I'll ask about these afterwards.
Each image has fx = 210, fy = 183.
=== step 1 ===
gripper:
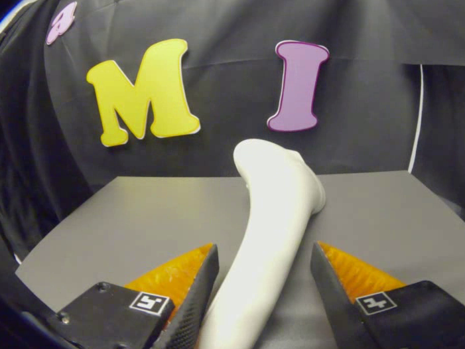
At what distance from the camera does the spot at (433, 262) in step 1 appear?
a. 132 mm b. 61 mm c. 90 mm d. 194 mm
c
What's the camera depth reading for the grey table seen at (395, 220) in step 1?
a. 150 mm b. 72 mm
a
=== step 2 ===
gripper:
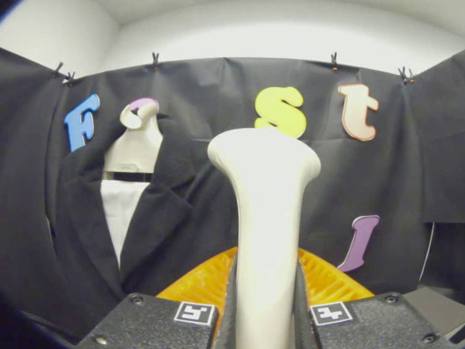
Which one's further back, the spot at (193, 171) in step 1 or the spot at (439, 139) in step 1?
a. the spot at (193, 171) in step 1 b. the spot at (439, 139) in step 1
a
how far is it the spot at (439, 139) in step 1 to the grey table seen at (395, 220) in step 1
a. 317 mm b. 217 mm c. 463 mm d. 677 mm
c
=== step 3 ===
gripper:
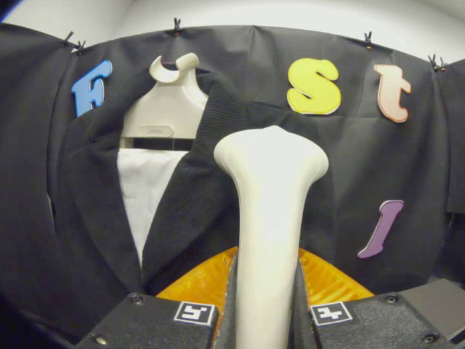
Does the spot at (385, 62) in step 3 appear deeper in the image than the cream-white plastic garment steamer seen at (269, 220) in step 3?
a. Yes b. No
a
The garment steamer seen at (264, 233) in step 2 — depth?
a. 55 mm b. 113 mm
b
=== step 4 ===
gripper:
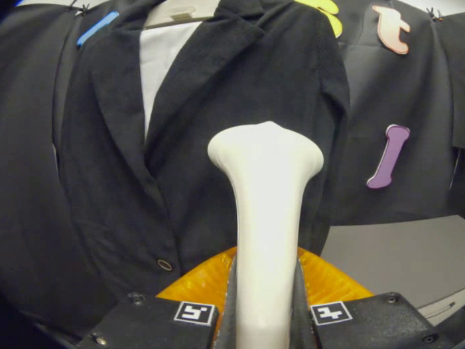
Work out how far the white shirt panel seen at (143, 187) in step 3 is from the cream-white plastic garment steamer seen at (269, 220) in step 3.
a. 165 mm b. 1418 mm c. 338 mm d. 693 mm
a
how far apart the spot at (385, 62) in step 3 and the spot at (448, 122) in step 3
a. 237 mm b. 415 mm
b
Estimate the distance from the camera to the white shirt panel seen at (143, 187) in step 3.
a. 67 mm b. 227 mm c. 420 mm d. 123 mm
b
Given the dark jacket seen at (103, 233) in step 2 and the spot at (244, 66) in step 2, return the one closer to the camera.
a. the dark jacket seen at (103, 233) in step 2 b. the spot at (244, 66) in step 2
a
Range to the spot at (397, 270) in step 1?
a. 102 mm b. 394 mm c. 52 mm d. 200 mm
a
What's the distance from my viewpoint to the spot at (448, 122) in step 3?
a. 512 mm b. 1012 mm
a
